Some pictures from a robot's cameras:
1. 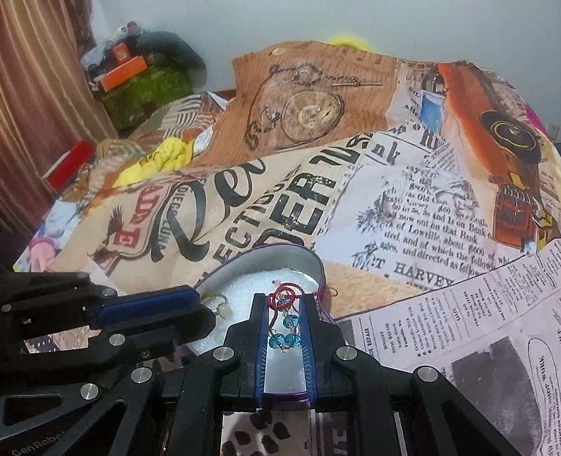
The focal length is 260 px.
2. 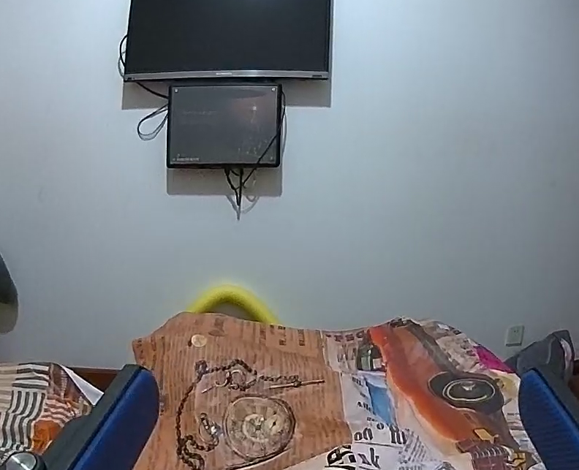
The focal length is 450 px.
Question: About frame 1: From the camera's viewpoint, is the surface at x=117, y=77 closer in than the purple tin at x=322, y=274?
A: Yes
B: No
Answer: B

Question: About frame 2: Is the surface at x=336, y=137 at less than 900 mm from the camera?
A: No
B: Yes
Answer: A

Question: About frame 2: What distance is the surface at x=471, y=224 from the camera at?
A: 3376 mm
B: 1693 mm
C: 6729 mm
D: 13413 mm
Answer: B

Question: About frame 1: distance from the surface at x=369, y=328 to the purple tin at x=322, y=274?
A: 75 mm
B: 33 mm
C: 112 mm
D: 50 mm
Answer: D

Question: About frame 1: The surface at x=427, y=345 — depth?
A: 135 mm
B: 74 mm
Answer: A

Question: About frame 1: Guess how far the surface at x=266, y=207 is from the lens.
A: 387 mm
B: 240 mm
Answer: B

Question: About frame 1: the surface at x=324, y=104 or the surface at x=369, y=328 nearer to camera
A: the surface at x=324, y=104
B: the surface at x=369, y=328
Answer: B

